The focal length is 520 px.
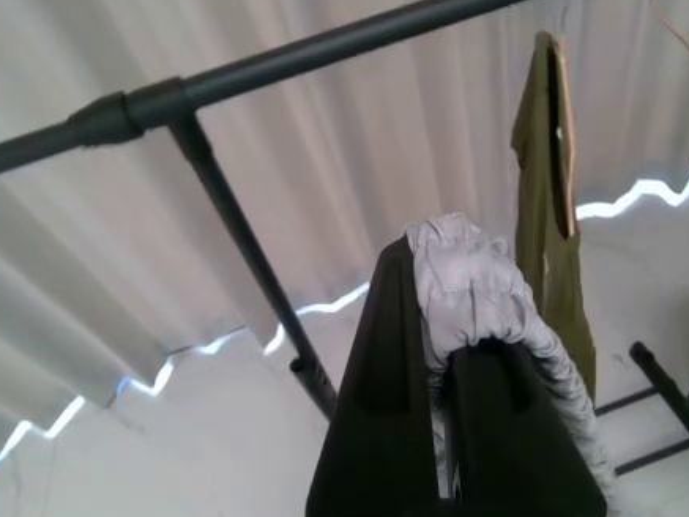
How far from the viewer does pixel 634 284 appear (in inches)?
56.88

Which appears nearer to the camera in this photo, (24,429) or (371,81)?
(371,81)

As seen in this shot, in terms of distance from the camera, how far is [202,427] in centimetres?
149.7

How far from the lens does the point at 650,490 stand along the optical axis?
3.588 feet

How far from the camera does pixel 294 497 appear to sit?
128.7 centimetres

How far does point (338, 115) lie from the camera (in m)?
1.211

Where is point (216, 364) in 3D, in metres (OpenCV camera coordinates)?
(-0.401, 0.338, 1.639)

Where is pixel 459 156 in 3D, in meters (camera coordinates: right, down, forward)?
(0.313, -0.276, 1.377)

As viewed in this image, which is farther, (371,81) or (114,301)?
(114,301)

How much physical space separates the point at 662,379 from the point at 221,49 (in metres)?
1.273

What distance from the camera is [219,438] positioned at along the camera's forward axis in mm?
1459

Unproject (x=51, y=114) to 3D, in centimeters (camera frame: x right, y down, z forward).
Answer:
(-56.1, -27.7, 101.8)

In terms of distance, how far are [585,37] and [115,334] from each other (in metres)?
1.447

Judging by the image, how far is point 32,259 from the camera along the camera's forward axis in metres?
1.215

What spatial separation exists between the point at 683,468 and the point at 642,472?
0.290ft

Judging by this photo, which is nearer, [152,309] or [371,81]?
[371,81]

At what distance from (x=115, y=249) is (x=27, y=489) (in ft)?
2.600

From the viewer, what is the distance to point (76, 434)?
5.207ft

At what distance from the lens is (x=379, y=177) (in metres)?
1.363

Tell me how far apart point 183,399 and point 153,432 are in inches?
4.78

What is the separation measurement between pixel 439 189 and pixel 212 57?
69.2cm
